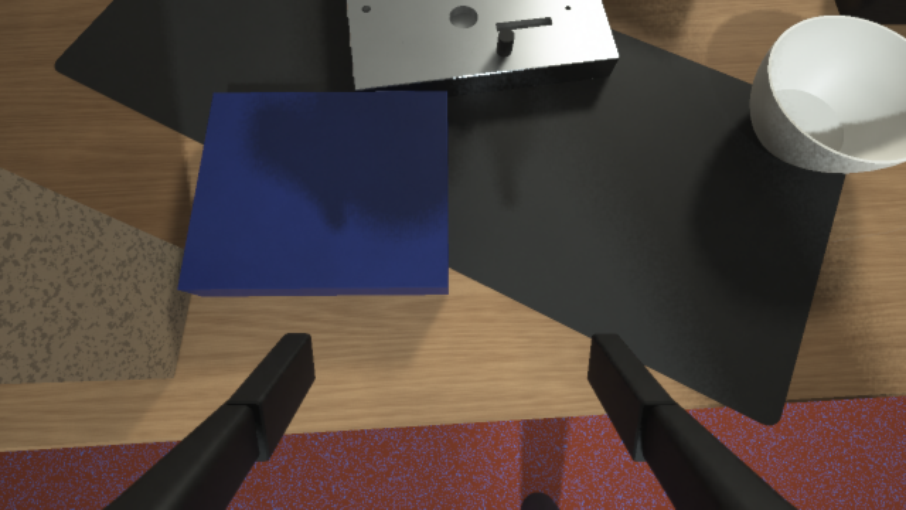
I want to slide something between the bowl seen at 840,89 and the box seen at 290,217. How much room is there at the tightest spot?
185 millimetres
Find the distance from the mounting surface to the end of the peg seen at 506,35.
13 millimetres
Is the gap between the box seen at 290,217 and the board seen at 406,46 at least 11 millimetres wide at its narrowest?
No
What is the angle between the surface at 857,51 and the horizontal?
70°
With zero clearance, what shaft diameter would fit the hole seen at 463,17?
20 millimetres
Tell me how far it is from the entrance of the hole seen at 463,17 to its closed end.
6 millimetres
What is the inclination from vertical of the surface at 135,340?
0°
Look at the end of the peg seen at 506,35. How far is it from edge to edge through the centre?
11 millimetres
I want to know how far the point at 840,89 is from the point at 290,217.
363 millimetres
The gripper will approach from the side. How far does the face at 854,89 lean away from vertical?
36°
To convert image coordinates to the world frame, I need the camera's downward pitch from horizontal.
74°
